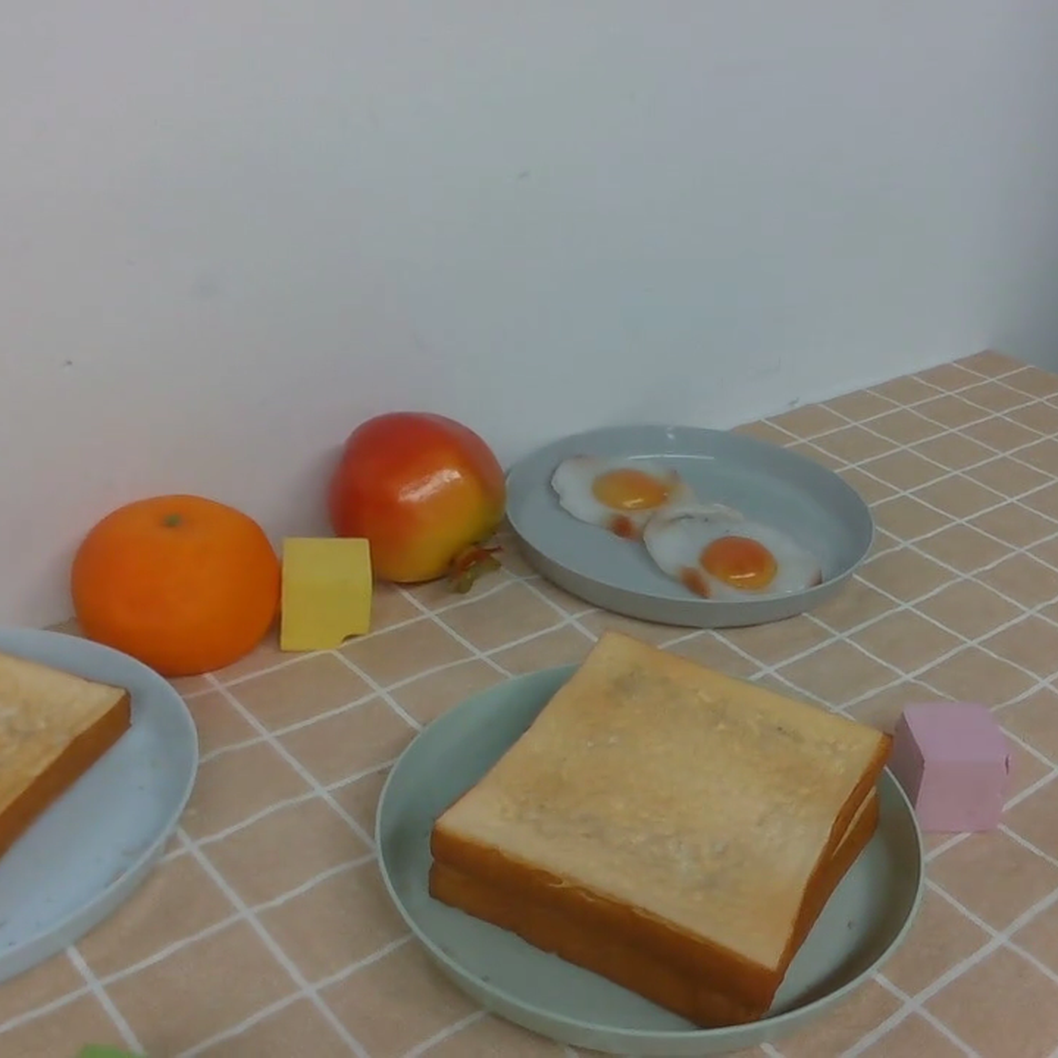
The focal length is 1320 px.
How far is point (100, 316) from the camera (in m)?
0.52
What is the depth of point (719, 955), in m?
0.38
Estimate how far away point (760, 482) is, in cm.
72.2
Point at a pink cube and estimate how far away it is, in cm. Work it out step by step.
Position in the image: (951, 761)
Opposite edges: (949, 703), (949, 830)
Size in the image = 830 - 703 = 127 px
Real size ≈ 4.7 cm
Depth = focal length * real size / size in the image = 1320 * 4.7 / 127 = 48.9 cm
